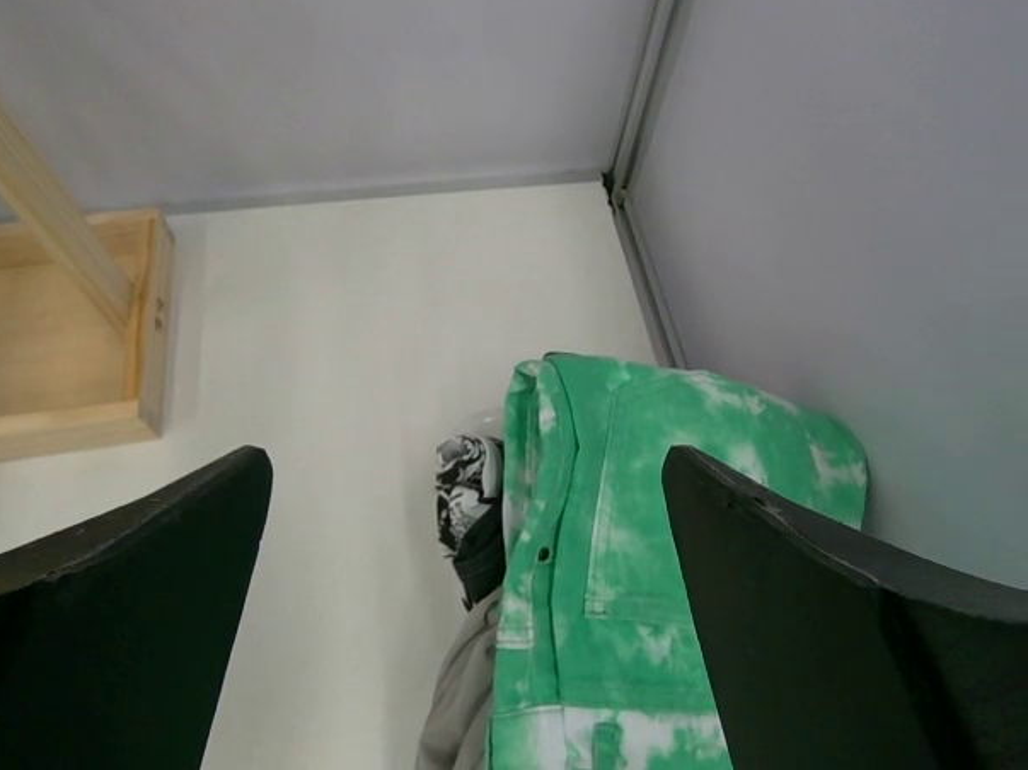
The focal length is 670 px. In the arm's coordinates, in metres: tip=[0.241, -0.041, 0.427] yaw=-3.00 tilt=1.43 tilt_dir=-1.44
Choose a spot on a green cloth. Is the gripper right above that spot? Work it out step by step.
Green cloth: at (602, 685)
Where the gripper would land: (462, 655)
Gap right in the image ≈ 0.071 m
Gap up in the image ≈ -0.020 m
Image right, in the arm's axes = (cos(yaw), sin(yaw)) = (cos(-3.00), sin(-3.00)) = (-0.990, -0.141)
Image up, in the arm's axes = (-sin(yaw), cos(yaw)) = (0.141, -0.990)
Move = gap right · image right + gap up · image up = 0.071 · (-0.990, -0.141) + (-0.020) · (0.141, -0.990) = (-0.073, 0.010) m
Target = tip + move = (0.241, -0.041) + (-0.073, 0.010) = (0.168, -0.031) m
Length of the move = √((-0.073)² + 0.010²) = 0.074 m
Lined up (within 0.02 m)? 0.074 ≥ 0.02, so no
